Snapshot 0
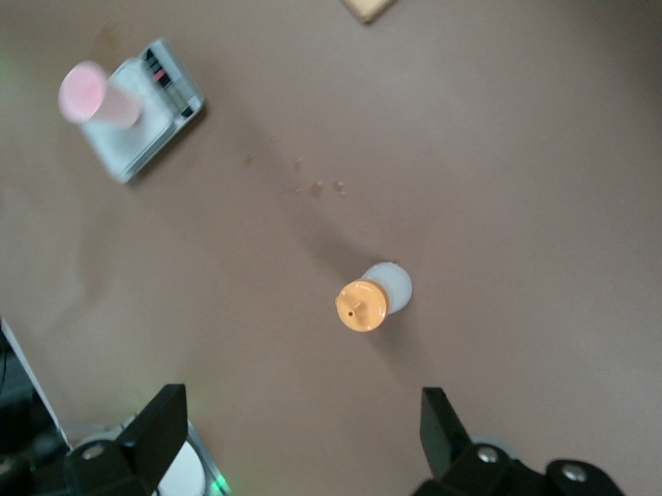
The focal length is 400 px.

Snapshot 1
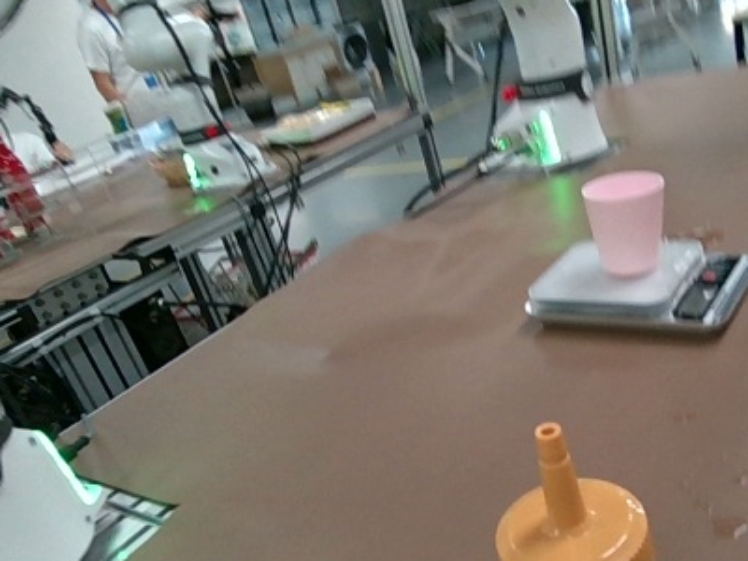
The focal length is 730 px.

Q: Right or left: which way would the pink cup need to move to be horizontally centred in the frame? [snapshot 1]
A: left
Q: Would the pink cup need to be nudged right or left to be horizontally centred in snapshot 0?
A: right
